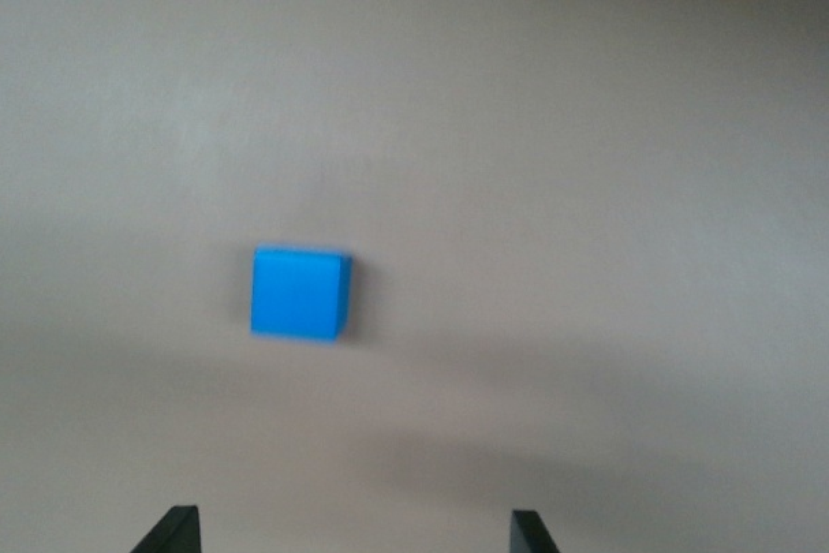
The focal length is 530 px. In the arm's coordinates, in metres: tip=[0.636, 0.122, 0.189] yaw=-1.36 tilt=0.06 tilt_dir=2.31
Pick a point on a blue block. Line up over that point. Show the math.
Blue block: at (299, 283)
Where the gripper would land: (390, 377)
Error right in the image: about -0.047 m
Error up in the image: about 0.066 m
Image right, in the arm's axes = (cos(yaw), sin(yaw)) = (cos(-1.36), sin(-1.36)) = (0.209, -0.978)
Image up, in the arm's axes = (-sin(yaw), cos(yaw)) = (0.978, 0.209)
Move = error right * image right + error up * image up = -0.047 * (0.209, -0.978) + 0.066 * (0.978, 0.209) = (0.055, 0.060) m
Goal = tip + move = (0.636, 0.122) + (0.055, 0.060) = (0.691, 0.182) m
Length of the move = sqrt(0.055^2 + 0.060^2) = 0.081 m
Lined up before moving (within 0.02 m)? 0.081 >= 0.02, so no
